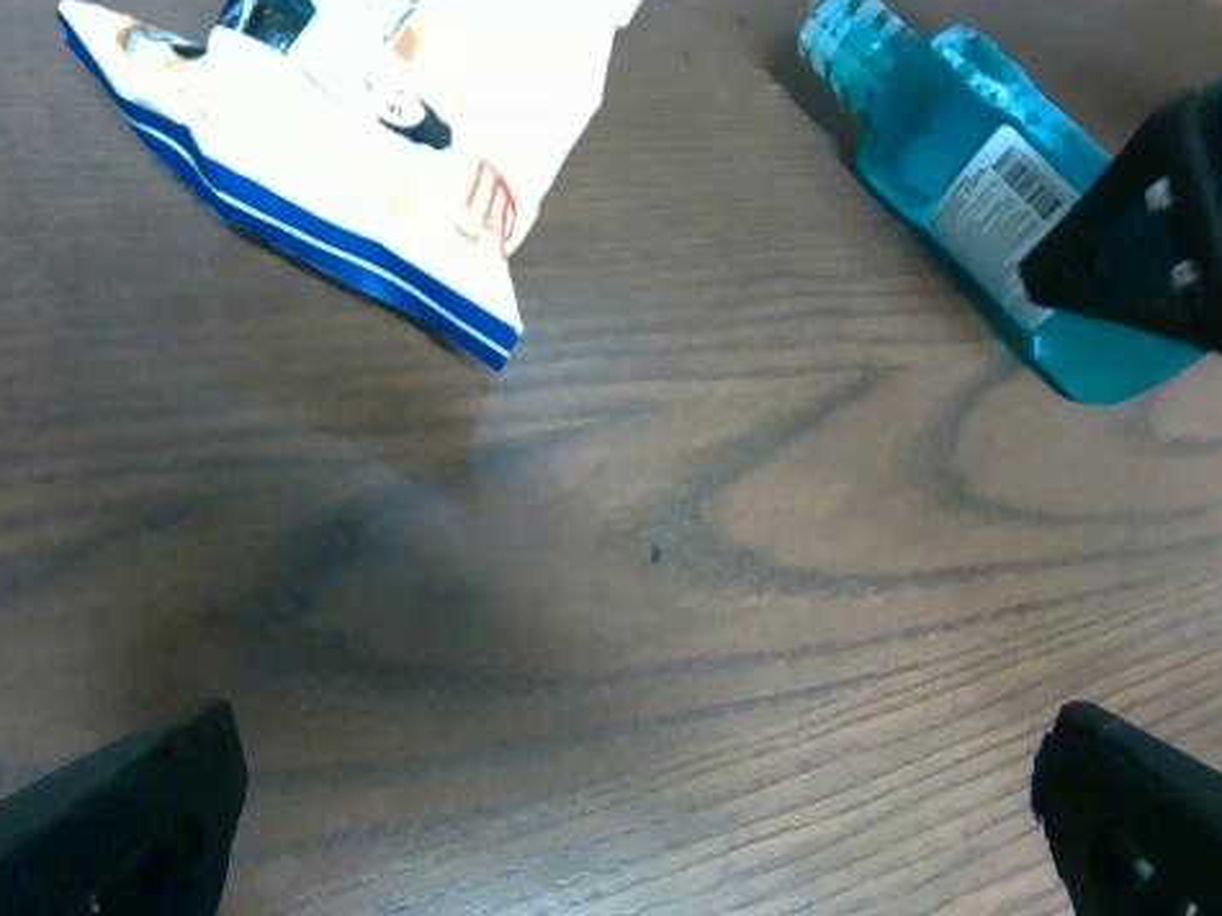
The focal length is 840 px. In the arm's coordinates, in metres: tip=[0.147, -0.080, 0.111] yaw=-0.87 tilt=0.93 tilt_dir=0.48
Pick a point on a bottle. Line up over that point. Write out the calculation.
Bottle: pixel (978, 199)
Where the gripper would land: (487, 797)
Gap right in the image: about 0.146 m
Gap up in the image: about 0.191 m
Image right, in the arm's axes = (cos(yaw), sin(yaw)) = (cos(-0.87), sin(-0.87)) = (0.645, -0.764)
Image up, in the arm's axes = (-sin(yaw), cos(yaw)) = (0.764, 0.645)
Move = gap right * image right + gap up * image up = 0.146 * (0.645, -0.764) + 0.191 * (0.764, 0.645) = (0.240, 0.012) m
Goal = tip + move = (0.147, -0.080) + (0.240, 0.012) = (0.387, -0.068) m
Distance to move = sqrt(0.240^2 + 0.012^2) = 0.240 m
Lined up before the move (within 0.02 m)? 0.240 >= 0.02, so no
